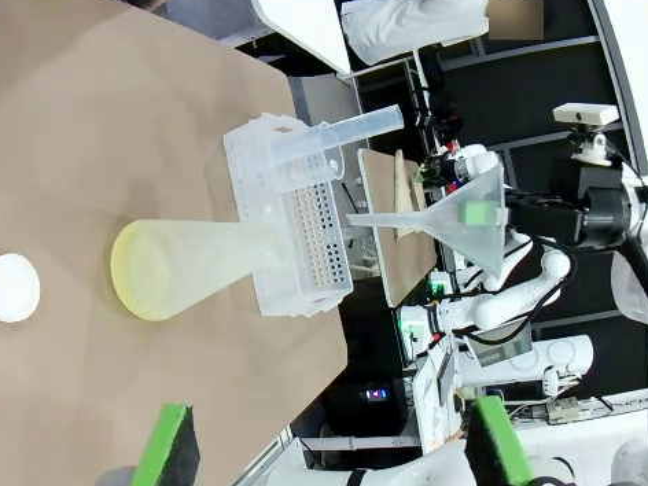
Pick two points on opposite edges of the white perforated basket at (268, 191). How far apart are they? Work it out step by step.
True span: about 28.9 cm
Edge pixels: (272, 115), (312, 313)
Span in the image = sqrt((312 - 272)^2 + (313 - 115)^2) = 202 px
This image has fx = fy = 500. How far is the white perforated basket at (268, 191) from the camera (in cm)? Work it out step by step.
Depth = focal length * true span / span in the image = 500 * 28.9 / 202 = 71.5 cm
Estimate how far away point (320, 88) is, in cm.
384.5
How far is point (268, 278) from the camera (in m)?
0.683
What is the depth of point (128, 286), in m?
0.465
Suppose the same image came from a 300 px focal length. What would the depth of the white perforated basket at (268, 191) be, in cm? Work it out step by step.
Depth = focal length * true span / span in the image = 300 * 28.9 / 202 = 42.9 cm
